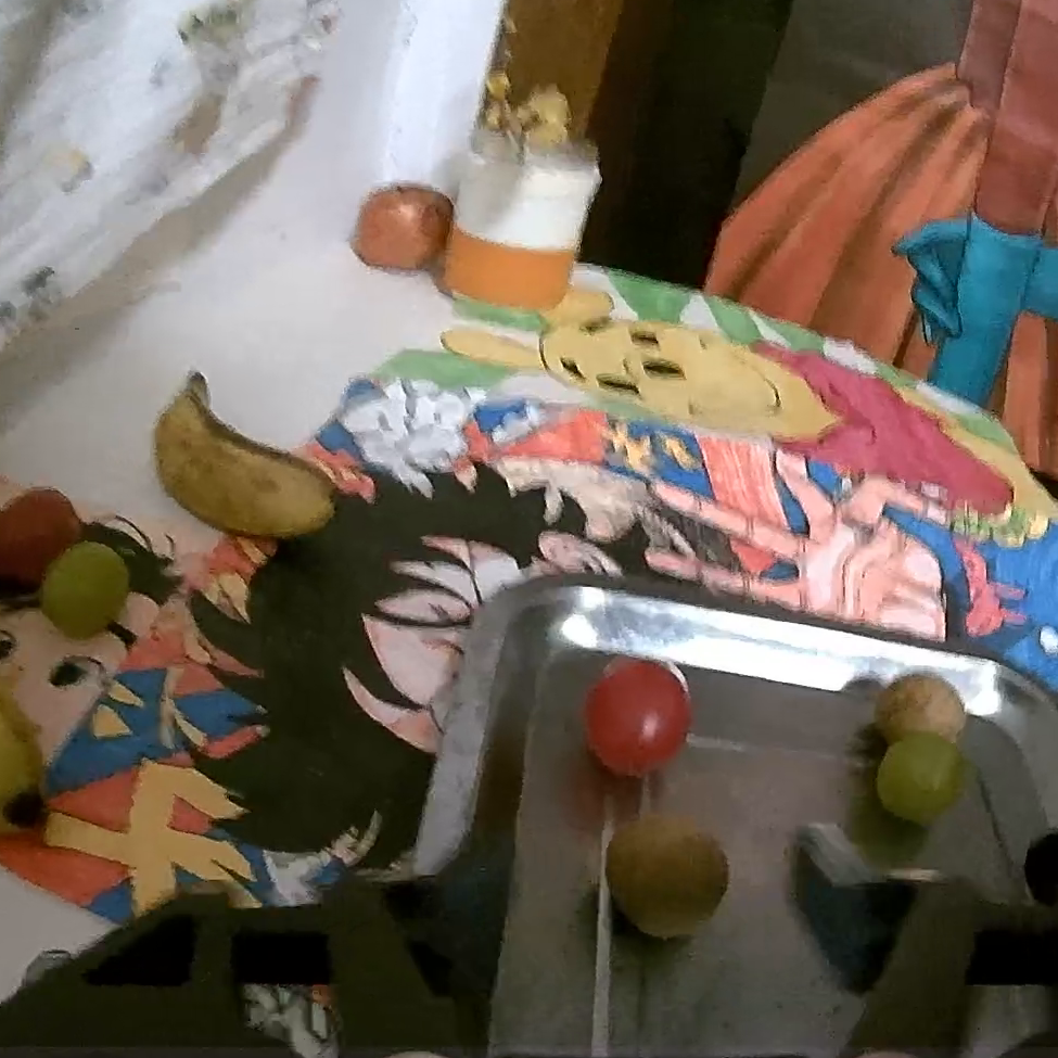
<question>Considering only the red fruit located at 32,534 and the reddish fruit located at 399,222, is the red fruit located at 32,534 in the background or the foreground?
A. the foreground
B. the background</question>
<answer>A.</answer>
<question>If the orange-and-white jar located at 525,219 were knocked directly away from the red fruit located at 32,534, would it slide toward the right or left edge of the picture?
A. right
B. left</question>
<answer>A.</answer>
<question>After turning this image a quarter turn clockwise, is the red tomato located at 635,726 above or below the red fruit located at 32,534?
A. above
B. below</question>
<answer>B.</answer>
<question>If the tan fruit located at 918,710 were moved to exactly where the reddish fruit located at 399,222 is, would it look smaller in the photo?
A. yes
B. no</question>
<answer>A.</answer>
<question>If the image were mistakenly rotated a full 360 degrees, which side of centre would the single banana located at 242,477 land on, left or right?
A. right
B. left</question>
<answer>B.</answer>
